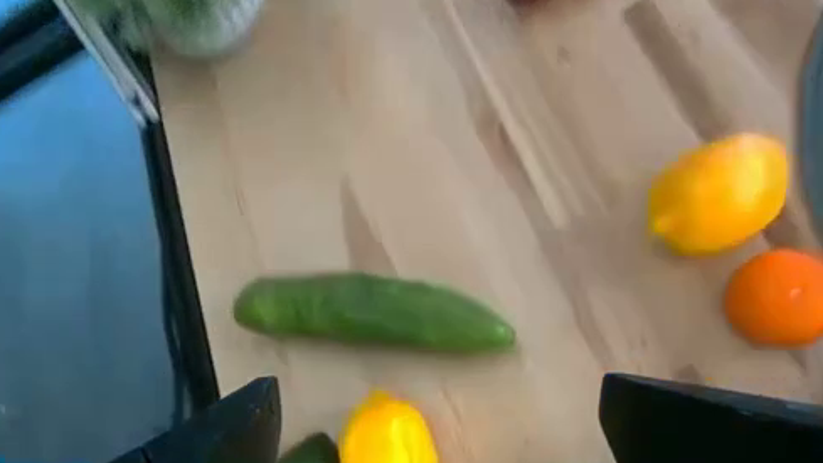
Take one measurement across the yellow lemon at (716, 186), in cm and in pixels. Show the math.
True size ≈ 4.8 cm
Edge pixels: (703, 145), (736, 244)
Size in pixels = √((736 − 703)² + (244 − 145)²) = 104 px
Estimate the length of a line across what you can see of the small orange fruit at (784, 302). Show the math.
True size ≈ 4.3 cm
Edge pixels: (784, 250), (784, 345)
Size in pixels = 345 − 250 = 95 px
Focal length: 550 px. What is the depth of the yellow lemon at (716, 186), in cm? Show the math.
Depth = focal length × true size / size in pixels = 550 × 4.8 / 104 = 25.4 cm
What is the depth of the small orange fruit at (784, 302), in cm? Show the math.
Depth = focal length × true size / size in pixels = 550 × 4.3 / 95 = 24.9 cm
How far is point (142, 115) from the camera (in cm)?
43.3
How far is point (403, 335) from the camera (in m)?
0.287
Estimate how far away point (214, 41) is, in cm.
38.6
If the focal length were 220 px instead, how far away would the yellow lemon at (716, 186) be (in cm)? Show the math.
Depth = focal length × true size / size in pixels = 220 × 4.8 / 104 = 10.2 cm
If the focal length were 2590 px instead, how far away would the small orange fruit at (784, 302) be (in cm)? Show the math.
Depth = focal length × true size / size in pixels = 2590 × 4.3 / 95 = 117.2 cm
